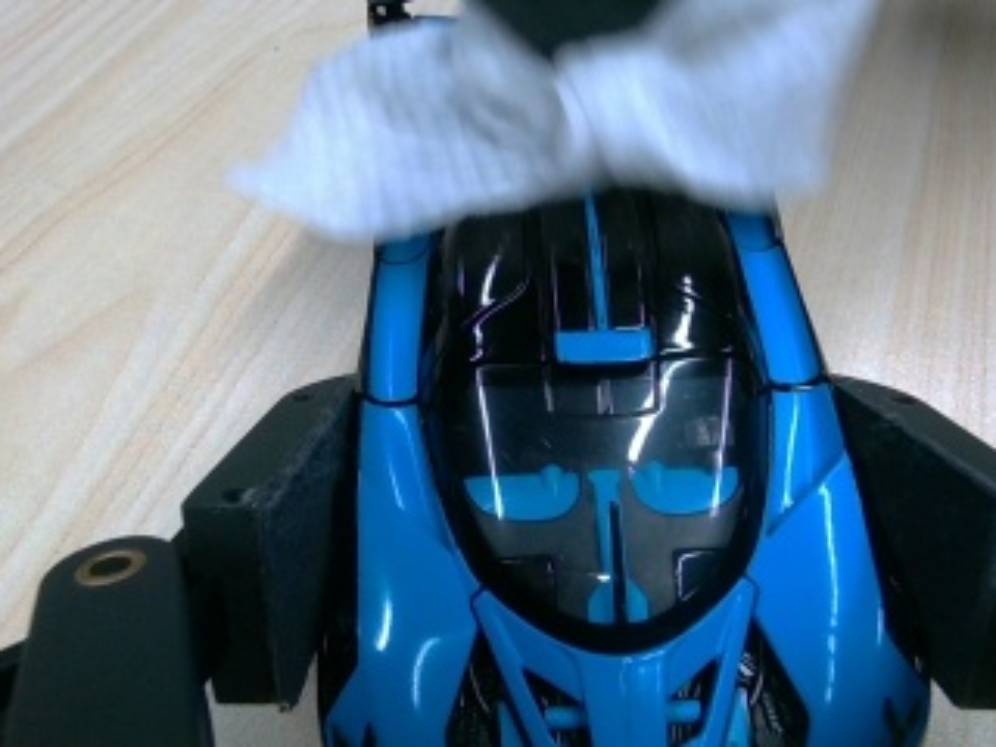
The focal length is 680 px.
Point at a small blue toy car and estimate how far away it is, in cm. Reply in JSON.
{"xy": [617, 596], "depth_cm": 6.7}
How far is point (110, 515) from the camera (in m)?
0.10
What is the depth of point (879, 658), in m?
0.07
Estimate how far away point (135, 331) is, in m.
0.12
